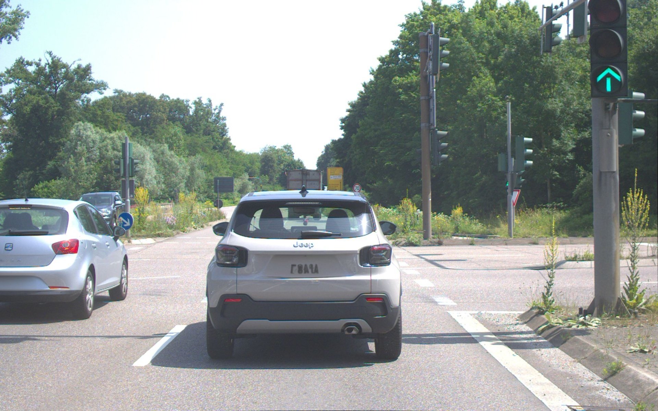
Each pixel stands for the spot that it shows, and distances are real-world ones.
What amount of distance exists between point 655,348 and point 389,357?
235 cm

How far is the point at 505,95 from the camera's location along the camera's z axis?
6346cm

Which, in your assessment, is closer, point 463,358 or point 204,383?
point 204,383

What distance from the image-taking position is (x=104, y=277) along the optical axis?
14420 mm

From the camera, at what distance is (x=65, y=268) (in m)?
13.2

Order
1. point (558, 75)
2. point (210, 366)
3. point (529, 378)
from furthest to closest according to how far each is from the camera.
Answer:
point (558, 75) > point (210, 366) > point (529, 378)

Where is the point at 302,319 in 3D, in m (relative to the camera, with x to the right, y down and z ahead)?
(-0.20, 0.98, 9.81)

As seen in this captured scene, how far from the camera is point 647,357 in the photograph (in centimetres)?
1013

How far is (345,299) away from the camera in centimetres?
981

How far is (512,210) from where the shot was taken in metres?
59.2

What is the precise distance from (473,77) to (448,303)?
171 ft

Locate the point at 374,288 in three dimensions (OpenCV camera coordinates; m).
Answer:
(0.40, 0.72, 9.84)

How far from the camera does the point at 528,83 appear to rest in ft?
197

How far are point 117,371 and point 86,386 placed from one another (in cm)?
86

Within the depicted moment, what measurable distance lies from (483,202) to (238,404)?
5523 cm

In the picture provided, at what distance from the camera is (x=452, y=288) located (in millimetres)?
18497

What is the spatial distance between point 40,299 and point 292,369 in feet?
13.4

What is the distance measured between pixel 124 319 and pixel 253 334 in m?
4.78

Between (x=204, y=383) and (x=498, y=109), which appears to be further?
(x=498, y=109)

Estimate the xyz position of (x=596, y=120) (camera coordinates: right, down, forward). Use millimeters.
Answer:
(14442, -4302, 62894)

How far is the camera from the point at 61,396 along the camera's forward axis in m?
8.81

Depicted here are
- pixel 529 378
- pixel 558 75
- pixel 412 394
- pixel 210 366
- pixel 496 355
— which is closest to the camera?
pixel 412 394

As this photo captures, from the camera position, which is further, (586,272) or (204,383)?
(586,272)
